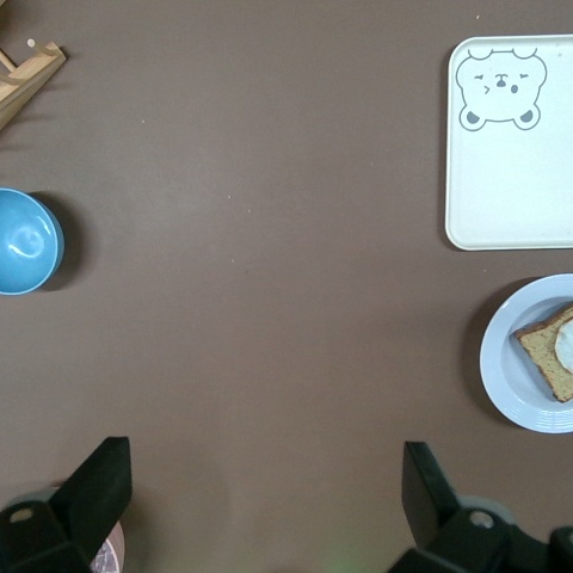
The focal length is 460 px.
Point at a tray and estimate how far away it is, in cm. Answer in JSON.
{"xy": [562, 119], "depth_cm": 59.6}
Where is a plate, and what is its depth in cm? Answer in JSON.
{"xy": [517, 388], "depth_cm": 63.3}
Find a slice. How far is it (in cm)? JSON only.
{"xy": [538, 337], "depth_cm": 59.3}
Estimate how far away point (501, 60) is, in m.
0.585
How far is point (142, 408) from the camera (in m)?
0.667
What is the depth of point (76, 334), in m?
0.652
